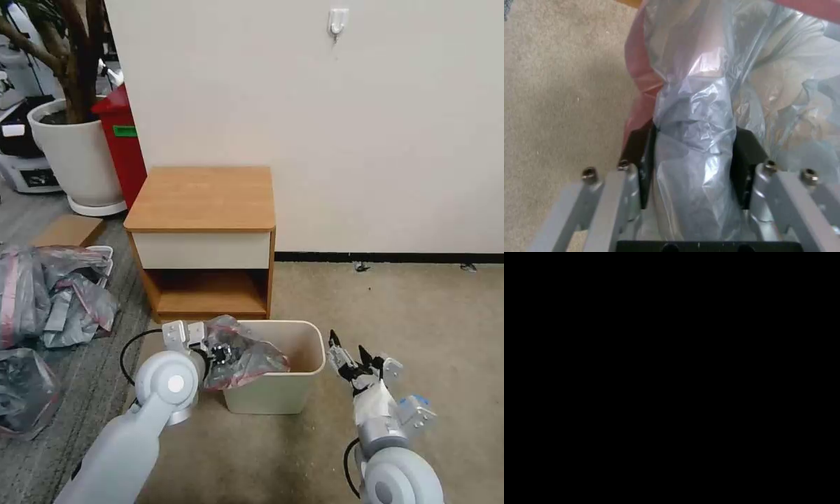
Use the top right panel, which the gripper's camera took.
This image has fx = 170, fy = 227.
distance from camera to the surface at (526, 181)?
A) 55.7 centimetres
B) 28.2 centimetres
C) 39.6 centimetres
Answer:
B
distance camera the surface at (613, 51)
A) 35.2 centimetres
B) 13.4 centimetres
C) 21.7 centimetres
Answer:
A
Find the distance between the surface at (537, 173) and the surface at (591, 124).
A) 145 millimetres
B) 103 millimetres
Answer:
B
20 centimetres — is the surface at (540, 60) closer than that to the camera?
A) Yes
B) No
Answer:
B
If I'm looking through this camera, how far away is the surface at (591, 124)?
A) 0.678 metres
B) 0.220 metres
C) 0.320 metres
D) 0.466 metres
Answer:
C
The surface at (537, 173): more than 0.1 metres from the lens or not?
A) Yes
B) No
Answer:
A
